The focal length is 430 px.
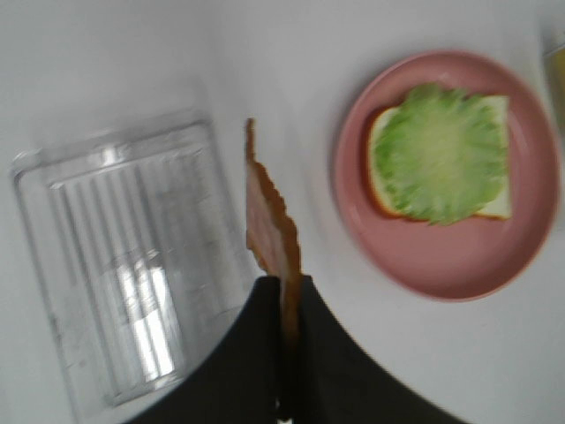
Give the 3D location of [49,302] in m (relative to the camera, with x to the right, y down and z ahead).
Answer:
(-0.173, 0.082, 0.330)

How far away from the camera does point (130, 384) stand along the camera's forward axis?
1.106ft

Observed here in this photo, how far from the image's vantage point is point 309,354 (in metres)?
0.080

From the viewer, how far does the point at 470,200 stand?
1.224ft

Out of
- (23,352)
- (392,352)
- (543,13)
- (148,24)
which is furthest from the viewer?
(543,13)

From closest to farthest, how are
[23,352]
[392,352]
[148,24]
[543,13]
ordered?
1. [23,352]
2. [148,24]
3. [392,352]
4. [543,13]

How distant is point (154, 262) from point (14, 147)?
135 mm

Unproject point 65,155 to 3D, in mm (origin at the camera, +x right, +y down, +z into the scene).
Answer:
(-166, -29, 339)

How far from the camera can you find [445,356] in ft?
1.284

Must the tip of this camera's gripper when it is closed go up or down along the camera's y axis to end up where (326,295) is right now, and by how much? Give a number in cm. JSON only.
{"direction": "down", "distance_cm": 5.6}

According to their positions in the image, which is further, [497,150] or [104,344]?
[497,150]

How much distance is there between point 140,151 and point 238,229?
0.330ft

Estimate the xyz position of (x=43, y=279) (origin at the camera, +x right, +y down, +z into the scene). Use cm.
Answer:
(-17.8, 6.5, 33.0)

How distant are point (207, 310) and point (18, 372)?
0.141 metres

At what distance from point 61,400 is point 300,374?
0.317m

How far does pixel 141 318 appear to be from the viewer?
13.48 inches

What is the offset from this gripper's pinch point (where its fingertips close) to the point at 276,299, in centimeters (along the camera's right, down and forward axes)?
(-0.1, -0.7, -1.8)

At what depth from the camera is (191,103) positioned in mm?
360

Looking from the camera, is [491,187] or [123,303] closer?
[123,303]

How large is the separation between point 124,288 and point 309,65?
0.240 meters

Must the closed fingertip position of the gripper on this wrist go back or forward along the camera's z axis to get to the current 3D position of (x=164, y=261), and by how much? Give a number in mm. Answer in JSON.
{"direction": "forward", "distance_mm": 228}

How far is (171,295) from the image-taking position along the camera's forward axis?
1.141 feet

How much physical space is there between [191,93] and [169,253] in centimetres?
13.2

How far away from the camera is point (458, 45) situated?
0.409 m

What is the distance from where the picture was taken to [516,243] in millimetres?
398

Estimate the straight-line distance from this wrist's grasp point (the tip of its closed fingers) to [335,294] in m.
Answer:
0.265
